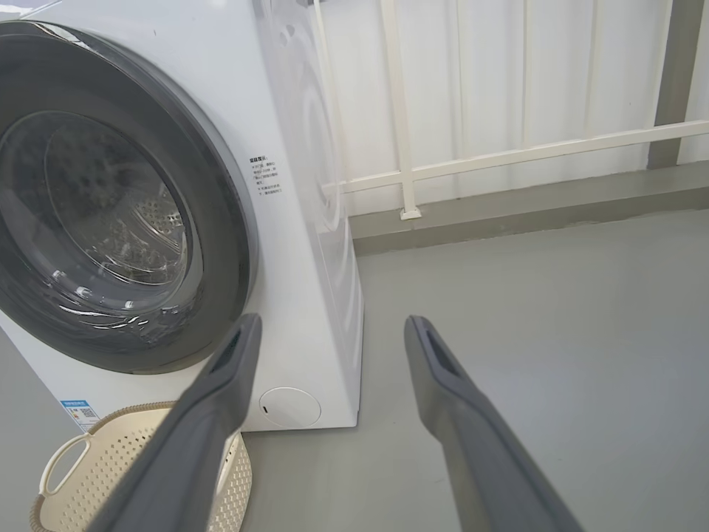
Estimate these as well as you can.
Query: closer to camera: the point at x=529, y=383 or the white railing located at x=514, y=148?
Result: The point at x=529, y=383.
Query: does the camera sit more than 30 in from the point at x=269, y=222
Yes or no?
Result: No.
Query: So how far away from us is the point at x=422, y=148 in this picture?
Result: Approximately 125.1 cm.
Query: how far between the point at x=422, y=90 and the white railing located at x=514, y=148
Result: Approximately 37.2 cm.
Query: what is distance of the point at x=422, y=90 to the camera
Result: Approximately 117.0 cm.
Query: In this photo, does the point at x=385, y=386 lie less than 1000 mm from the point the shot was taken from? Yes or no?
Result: Yes.
